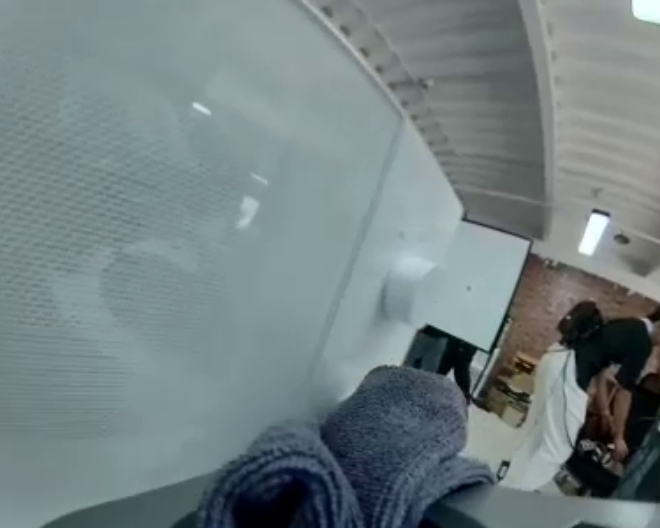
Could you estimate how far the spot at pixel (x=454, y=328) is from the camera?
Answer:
193.0 cm or so.
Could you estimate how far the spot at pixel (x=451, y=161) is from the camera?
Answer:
349.1 cm or so.
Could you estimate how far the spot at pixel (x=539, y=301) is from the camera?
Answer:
366.2 cm or so.
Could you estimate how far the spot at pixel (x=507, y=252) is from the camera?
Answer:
184.6 cm or so.
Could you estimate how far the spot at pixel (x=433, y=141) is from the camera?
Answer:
325.0 cm or so.
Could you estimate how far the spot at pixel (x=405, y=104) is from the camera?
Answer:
279.3 cm or so.
